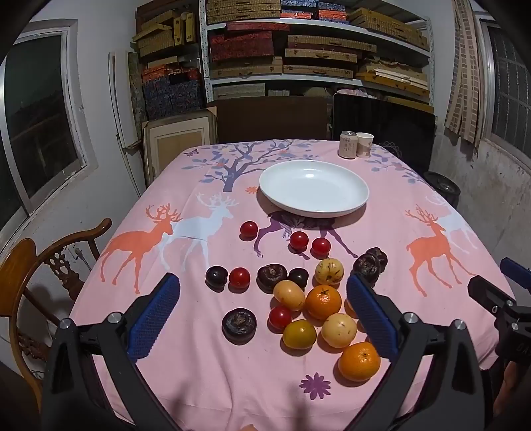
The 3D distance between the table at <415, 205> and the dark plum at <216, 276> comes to 486 mm.
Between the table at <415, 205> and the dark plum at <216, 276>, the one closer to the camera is the dark plum.
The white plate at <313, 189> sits 481 mm from the camera.
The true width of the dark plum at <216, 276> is 31 mm.
